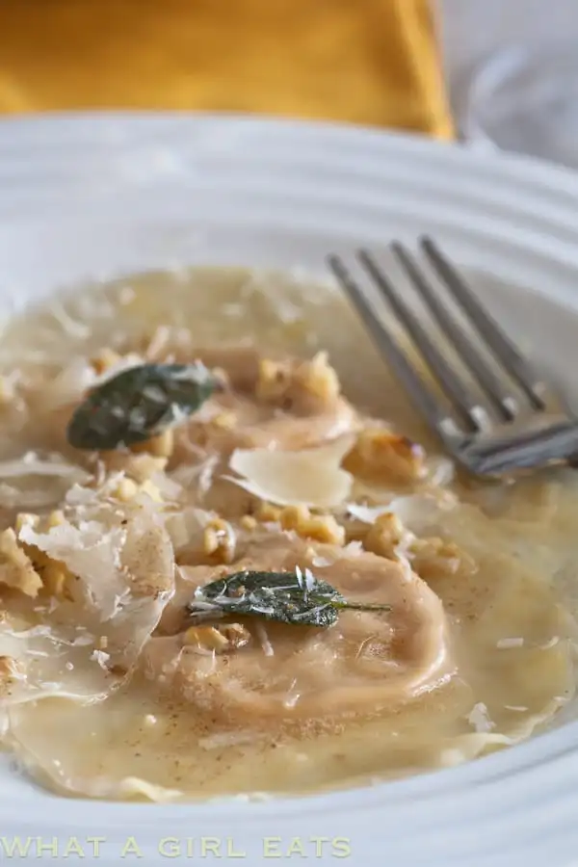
teleop here, will the shaved parmesan cheese at pixel (x=96, y=602) fit between the pads at 0.071 m open? True or false?
Answer:
True
How far should the jaws open to grab the toasted nut crumb at pixel (x=299, y=383) (m)? No need to be exact. Digits only.
Answer:
0.01
Which one is deeper in the image, the chopped walnut piece at pixel (x=417, y=550) or the fork tine at pixel (x=457, y=336)?
Answer:
fork tine
How much length does the fried sage leaf at pixel (x=274, y=598) have (m)? No need to be exact. Digits only.
Answer:
0.04
